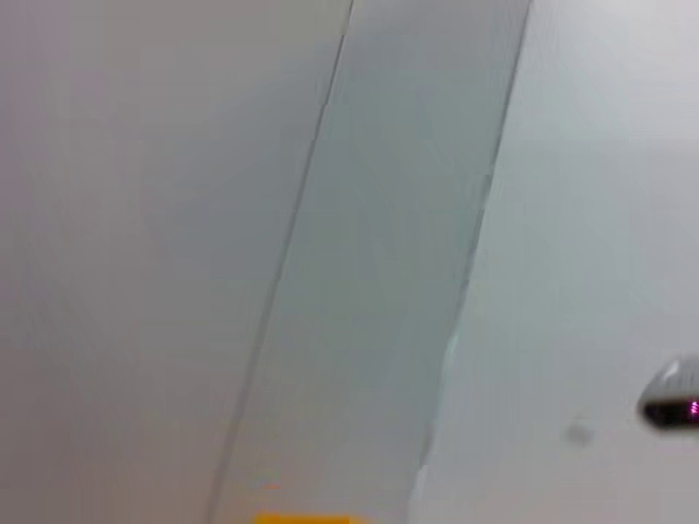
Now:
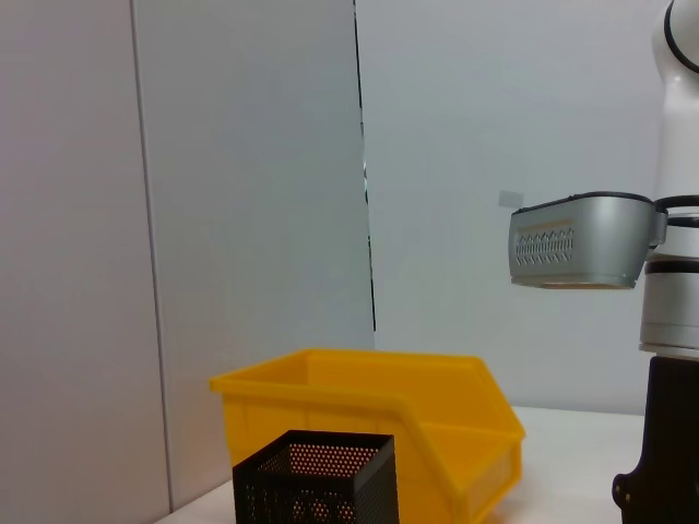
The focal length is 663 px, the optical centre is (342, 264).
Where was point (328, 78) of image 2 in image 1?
[433, 276]
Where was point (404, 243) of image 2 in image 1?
[459, 445]
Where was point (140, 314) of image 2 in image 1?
[213, 435]
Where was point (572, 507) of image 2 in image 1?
out of view
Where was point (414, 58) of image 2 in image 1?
[514, 281]
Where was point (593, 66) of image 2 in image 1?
[678, 340]
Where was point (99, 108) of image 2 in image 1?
[246, 256]
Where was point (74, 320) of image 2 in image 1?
[162, 423]
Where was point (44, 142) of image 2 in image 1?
[196, 271]
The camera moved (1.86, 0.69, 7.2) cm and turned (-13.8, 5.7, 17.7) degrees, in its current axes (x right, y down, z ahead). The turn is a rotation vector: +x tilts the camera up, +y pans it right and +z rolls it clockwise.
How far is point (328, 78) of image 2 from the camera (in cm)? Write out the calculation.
In image 1: (433, 276)
Lens distortion: small
Without the rotation = (433, 276) rotated by (13.8, -5.7, -17.7) degrees = (343, 98)
Disparity in y = 98 - 78 = 20 px
Pixels from centre = 98 - 264 = -166 px
Depth = (focal length * move down - pixels from centre * move ahead) / disparity = (663 * 0.69 - (-166) * 7.2) / 20 = (457.47 - (-1195.2)) / 20 = 1652.67 / 20 = 82.6 cm
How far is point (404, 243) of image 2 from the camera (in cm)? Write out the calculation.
In image 1: (459, 445)
Lens distortion: small
Without the rotation = (459, 445) rotated by (13.8, -5.7, -17.7) degrees = (413, 250)
Disparity in x = 413 - 404 = 9 px, too small to triangulate
Depth ≈ 91.0 cm
